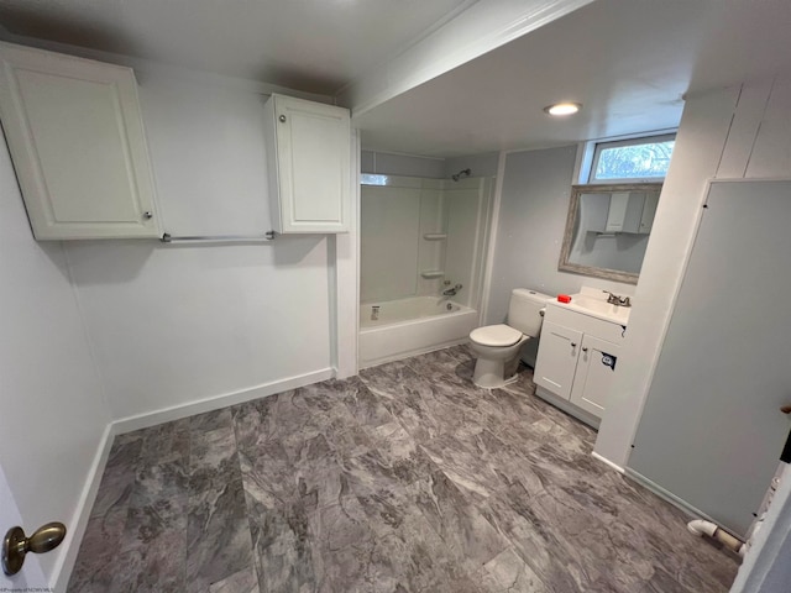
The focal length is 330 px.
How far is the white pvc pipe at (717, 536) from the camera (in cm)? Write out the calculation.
Endpoints: (687, 522), (746, 550)
Real span ≈ 29.9 cm
Span in pixels = √((746 - 687)² + (550 - 522)²) = 65 px
Depth = focal length · real span / span in pixels = 330 · 29.9 / 65 = 151.8 cm
